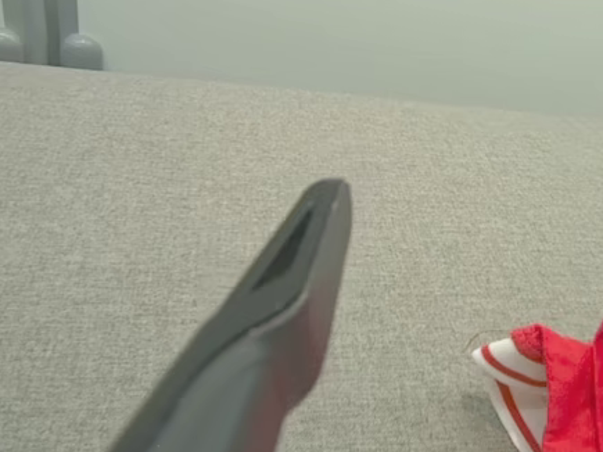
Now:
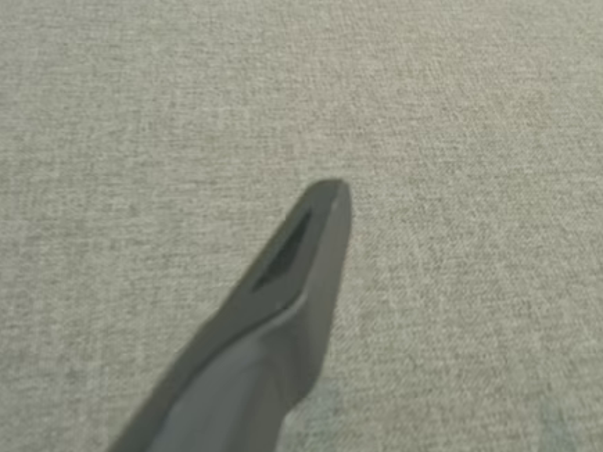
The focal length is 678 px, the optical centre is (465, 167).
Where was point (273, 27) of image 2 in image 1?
[285, 188]
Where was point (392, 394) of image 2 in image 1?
[335, 416]
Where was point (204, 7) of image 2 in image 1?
[240, 173]
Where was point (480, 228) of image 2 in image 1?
[401, 326]
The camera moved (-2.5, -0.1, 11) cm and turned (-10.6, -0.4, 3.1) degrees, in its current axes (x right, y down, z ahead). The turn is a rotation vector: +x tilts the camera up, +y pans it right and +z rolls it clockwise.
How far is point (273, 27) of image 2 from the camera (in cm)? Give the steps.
In image 1: (285, 188)
Lens distortion: small
Without the rotation = (285, 188) rotated by (10.6, 0.4, -3.1) degrees = (286, 72)
Shift in y = 72 - 27 = 45 px
Pixels from centre = 72 - 167 = -95 px
Depth = (focal length * move down - pixels from centre * move ahead) / shift = (678 * (-0.1) - (-95) * 11) / 45 = (-67.8 - (-1045)) / 45 = 977.2 / 45 = 21.7 cm
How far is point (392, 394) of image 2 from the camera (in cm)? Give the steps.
In image 1: (335, 416)
Lens distortion: small
Without the rotation = (335, 416) rotated by (10.6, 0.4, -3.1) degrees = (356, 287)
Shift in y = 287 - 394 = -107 px
Pixels from centre = 287 - 167 = 120 px
Depth = (focal length * move down - pixels from centre * move ahead) / shift = (678 * (-0.1) - 120 * 11) / (-107) = (-67.8 - 1320) / (-107) = -1387.8 / (-107) = 13.0 cm
